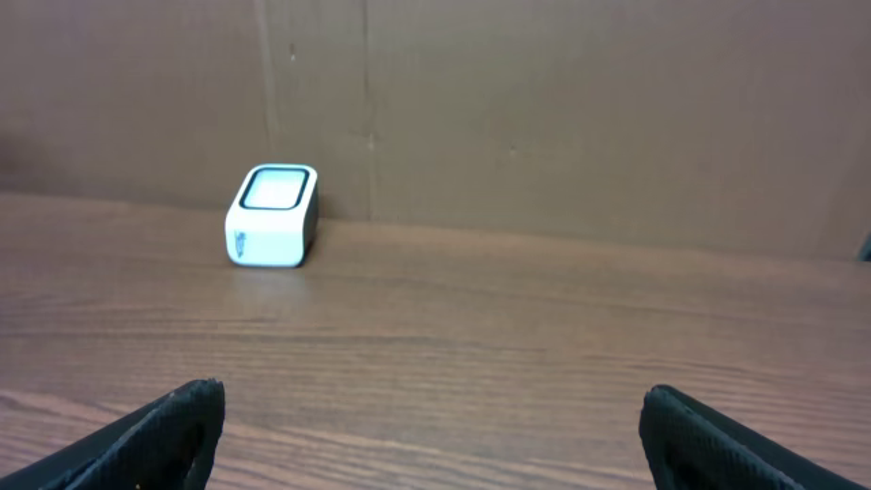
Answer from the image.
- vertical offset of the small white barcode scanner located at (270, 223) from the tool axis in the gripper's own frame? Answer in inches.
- down by 4.5 in
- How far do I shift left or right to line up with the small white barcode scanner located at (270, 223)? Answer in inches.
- left by 7.2 in
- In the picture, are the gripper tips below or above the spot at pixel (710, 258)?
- below
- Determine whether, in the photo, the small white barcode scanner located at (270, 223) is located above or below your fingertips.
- above
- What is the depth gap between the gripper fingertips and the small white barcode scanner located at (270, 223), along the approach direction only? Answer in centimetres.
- roughly 38.4 cm
